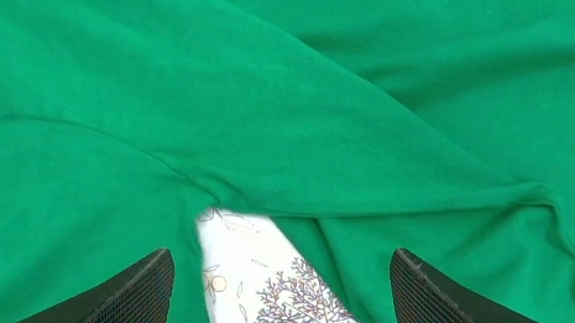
Q: How far to the left or right of where the gripper is pointing is the cloth at (115,68)?
A: I'd say 9.0 cm to the left.
Q: In the direction the gripper is pointing, how far off is the cloth at (115,68)?
A: 13.8 cm.
